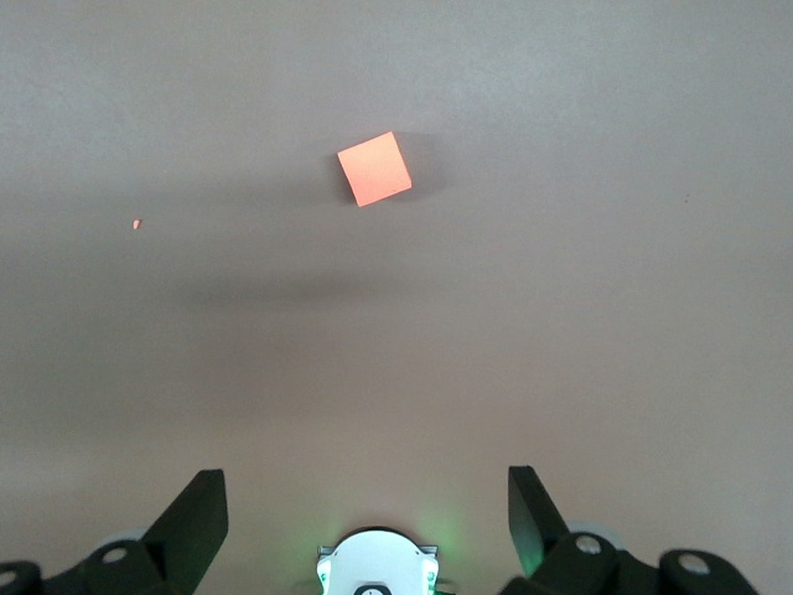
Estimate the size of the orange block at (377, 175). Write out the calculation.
Real size ≈ 6.0 cm
Endpoints: (365, 143), (386, 197)
Size in pixels = sqrt((386 - 365)^2 + (197 - 143)^2) = 58 px
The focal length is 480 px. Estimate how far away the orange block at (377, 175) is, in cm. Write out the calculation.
Depth = focal length * real size / size in pixels = 480 * 6.0 / 58 = 49.7 cm
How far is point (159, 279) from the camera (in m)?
0.60
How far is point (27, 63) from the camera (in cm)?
51.6
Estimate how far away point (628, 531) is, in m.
0.72
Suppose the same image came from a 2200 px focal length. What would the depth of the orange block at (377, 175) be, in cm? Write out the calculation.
Depth = focal length * real size / size in pixels = 2200 * 6.0 / 58 = 227.6 cm
